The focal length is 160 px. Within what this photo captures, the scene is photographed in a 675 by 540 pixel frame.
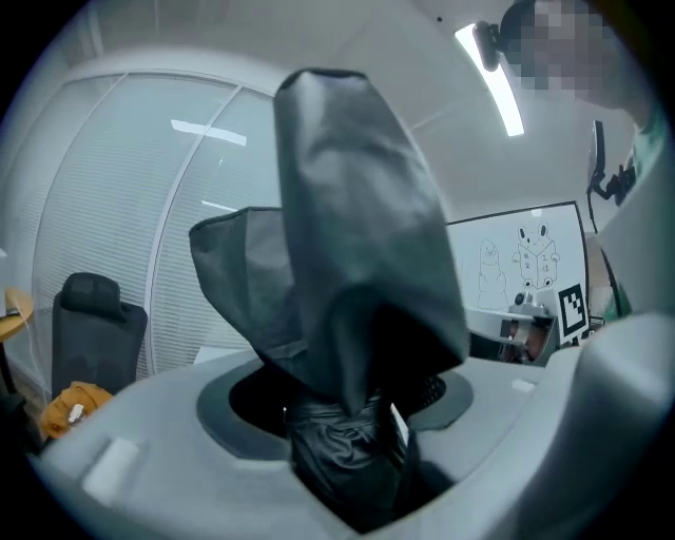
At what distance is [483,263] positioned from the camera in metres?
0.786

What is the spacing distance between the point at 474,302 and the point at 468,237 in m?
0.433

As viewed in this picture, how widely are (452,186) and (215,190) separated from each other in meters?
3.511

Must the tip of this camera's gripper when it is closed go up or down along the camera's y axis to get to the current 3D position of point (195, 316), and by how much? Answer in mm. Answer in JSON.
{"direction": "down", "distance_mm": 196}

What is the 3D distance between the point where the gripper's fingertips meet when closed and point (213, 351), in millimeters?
872

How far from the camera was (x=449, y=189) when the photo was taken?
7.575 ft

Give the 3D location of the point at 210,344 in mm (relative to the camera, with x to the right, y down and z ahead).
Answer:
(-659, 403, 655)

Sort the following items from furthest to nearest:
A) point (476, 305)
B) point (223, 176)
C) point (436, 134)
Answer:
point (436, 134)
point (476, 305)
point (223, 176)

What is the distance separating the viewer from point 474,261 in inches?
33.12

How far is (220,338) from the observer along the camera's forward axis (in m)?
0.689

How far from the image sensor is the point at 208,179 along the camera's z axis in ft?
2.111

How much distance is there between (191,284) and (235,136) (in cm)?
88.0

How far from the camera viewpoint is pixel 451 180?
235.1cm

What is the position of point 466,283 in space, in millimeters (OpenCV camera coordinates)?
(848, 102, 863)

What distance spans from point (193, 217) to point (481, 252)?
166.1cm

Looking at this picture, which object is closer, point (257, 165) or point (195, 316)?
point (195, 316)

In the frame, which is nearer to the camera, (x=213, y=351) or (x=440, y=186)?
(x=213, y=351)

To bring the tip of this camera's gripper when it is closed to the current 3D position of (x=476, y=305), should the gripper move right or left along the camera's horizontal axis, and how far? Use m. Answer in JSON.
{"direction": "right", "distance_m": 0.853}

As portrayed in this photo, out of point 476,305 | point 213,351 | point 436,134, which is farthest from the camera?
point 436,134

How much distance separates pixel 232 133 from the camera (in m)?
0.681

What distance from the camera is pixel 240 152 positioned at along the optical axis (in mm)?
724

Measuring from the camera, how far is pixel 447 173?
224.5cm

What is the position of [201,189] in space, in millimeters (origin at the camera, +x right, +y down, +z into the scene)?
(-700, -409, 631)

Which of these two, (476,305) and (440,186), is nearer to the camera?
(476,305)

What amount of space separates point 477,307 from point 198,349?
159.9 cm

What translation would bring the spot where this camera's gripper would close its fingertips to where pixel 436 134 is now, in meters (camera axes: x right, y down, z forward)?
(1.513, -2.090, 1.647)

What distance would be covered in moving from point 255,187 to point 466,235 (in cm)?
138.2
